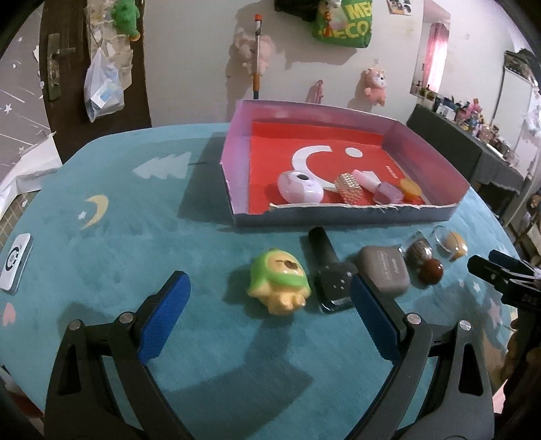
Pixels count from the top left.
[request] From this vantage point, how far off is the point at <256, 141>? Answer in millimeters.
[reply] 330mm
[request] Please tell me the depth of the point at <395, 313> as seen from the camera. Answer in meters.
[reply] 0.068m
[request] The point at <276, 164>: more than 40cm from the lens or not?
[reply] No
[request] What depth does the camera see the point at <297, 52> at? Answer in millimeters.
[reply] 906mm
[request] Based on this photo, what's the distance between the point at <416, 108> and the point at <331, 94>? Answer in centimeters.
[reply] 68.3cm
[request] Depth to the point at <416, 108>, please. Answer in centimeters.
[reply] 108.4cm
